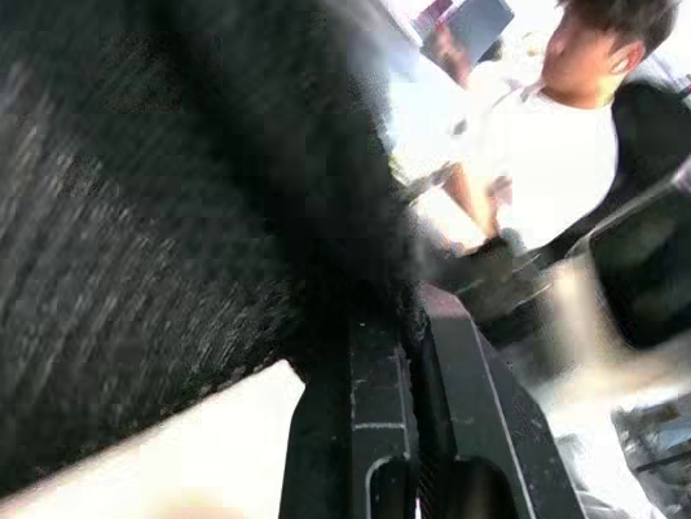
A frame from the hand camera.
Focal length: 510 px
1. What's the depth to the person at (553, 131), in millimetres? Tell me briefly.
The person at (553, 131) is at a depth of 929 mm.
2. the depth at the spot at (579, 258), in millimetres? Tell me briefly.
Looking through the camera, the spot at (579, 258) is about 155 mm away.
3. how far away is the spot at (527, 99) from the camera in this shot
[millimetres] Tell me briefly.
Looking through the camera, the spot at (527, 99) is about 944 mm away.
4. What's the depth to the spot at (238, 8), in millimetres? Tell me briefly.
The range from the camera to the spot at (238, 8) is 73 mm.
